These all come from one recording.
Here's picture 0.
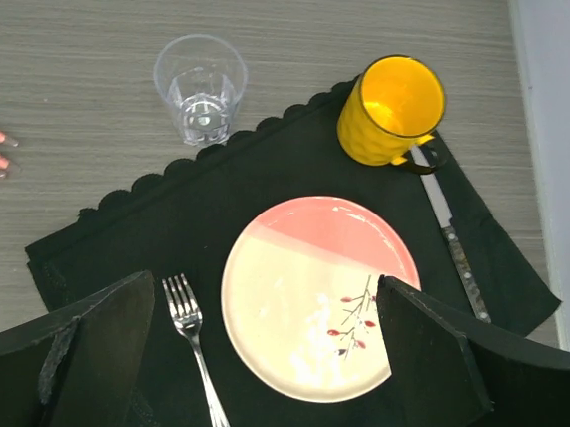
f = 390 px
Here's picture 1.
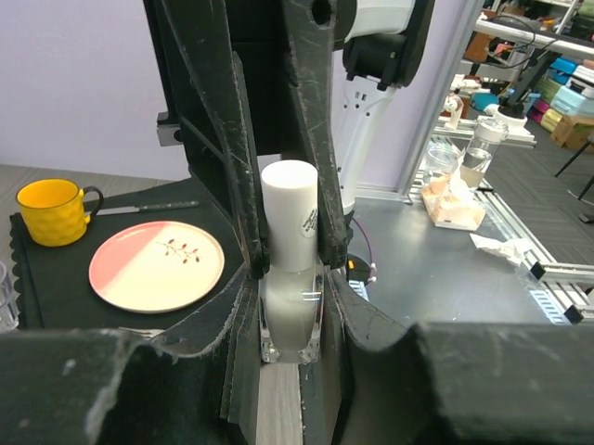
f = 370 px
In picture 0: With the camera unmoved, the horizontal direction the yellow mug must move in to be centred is left.
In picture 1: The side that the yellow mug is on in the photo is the left.
